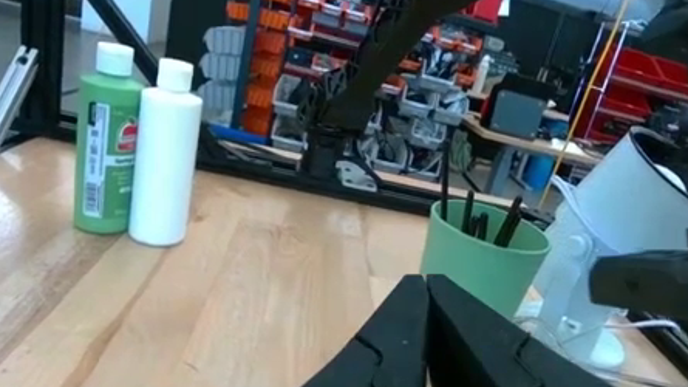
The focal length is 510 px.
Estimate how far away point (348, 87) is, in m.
0.61
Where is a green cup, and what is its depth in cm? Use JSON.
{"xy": [492, 270], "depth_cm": 32.3}
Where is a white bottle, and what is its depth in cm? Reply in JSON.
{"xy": [170, 118], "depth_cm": 41.4}
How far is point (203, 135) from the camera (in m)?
0.65
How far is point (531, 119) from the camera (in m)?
2.22
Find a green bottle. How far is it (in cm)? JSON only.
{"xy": [108, 90], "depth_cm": 39.2}
